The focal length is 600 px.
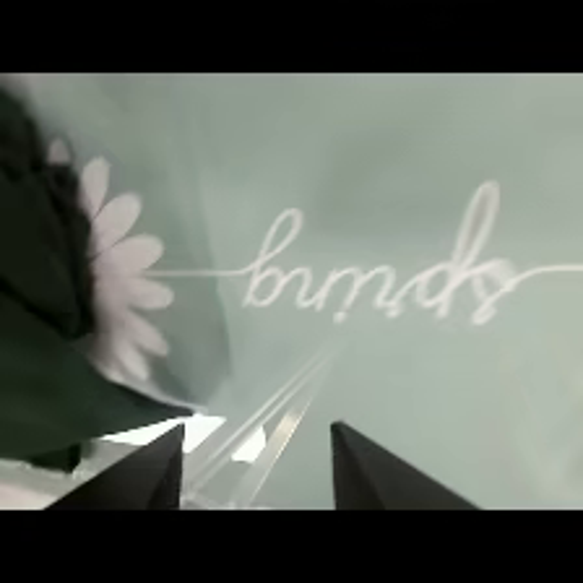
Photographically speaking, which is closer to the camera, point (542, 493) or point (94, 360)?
point (542, 493)

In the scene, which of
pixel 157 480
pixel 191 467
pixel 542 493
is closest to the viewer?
pixel 157 480

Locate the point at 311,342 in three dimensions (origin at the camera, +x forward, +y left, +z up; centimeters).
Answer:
(23.6, -2.3, -0.7)

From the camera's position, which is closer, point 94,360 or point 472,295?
point 472,295

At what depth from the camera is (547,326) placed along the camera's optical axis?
0.192 metres

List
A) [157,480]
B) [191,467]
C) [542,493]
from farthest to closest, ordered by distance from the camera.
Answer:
1. [191,467]
2. [542,493]
3. [157,480]

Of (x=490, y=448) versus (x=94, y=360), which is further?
(x=94, y=360)

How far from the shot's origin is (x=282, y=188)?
216 mm

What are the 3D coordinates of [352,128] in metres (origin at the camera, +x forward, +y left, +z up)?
(0.197, -0.033, 0.064)

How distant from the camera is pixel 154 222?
0.817ft

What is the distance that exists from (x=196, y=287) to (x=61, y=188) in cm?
7.7

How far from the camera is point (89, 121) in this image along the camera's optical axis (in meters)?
0.245

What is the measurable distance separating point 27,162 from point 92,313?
0.074 m

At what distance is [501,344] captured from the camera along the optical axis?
20.1 centimetres

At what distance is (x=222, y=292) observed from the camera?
24.7 centimetres

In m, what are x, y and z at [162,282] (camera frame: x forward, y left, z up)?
(0.259, 0.039, 0.018)

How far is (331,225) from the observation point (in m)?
0.213

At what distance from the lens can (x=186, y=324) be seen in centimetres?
26.3

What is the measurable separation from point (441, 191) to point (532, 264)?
3.6cm

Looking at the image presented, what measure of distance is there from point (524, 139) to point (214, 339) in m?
0.141

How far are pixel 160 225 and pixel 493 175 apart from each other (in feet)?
0.426

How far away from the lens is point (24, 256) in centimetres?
27.5
